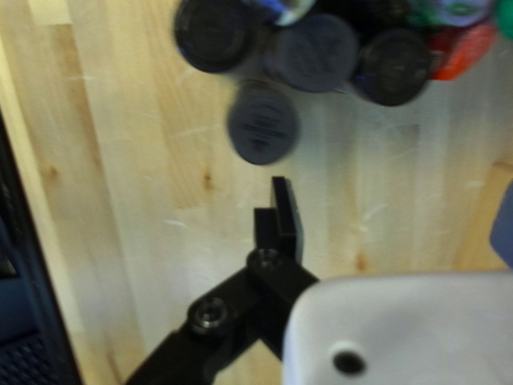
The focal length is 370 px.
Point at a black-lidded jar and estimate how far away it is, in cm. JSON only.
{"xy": [312, 48], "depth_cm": 20.1}
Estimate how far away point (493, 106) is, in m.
0.332
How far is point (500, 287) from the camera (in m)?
0.087
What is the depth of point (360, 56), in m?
0.211
